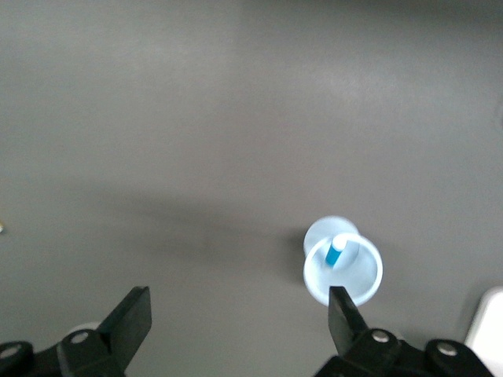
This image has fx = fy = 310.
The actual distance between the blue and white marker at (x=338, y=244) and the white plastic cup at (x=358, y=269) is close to 93 mm.
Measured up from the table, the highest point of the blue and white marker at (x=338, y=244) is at 114 mm.
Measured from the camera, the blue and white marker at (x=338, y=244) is 338 mm away.
